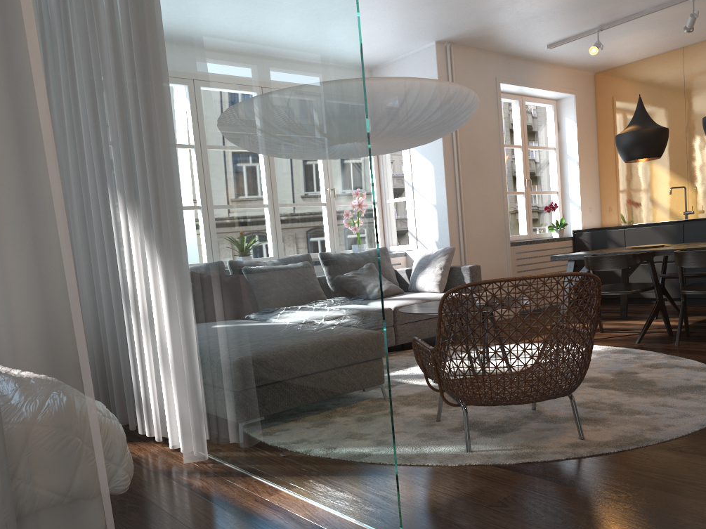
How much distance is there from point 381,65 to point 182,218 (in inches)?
185

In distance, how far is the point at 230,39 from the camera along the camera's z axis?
2.28 metres

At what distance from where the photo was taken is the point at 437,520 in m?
1.91

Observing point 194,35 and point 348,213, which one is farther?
point 194,35

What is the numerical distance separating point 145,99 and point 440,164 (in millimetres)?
3945

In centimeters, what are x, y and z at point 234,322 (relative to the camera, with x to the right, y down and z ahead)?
(-47, 23, 245)

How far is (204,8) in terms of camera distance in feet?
7.90

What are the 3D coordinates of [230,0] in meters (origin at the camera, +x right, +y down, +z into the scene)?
(-0.43, -0.92, 2.25)

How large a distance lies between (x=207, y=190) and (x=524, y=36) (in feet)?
15.5

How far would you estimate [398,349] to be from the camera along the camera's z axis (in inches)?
208

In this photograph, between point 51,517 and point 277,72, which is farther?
point 277,72

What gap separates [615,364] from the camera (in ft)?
12.8

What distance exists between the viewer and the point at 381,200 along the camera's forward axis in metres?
6.90

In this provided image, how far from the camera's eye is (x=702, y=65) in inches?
273

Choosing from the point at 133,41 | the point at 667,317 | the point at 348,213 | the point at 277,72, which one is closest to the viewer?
the point at 348,213

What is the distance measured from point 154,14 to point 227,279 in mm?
1090

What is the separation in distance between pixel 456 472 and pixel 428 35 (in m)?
4.66

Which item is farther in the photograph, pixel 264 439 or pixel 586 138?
pixel 586 138

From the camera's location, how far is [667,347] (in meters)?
4.35

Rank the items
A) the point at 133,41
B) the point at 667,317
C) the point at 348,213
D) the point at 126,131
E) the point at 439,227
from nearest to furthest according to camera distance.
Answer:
the point at 348,213, the point at 133,41, the point at 126,131, the point at 667,317, the point at 439,227

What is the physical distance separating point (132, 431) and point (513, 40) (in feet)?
16.8

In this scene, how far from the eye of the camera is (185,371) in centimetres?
253

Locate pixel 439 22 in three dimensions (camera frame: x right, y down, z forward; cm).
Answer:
(76, -211, 564)
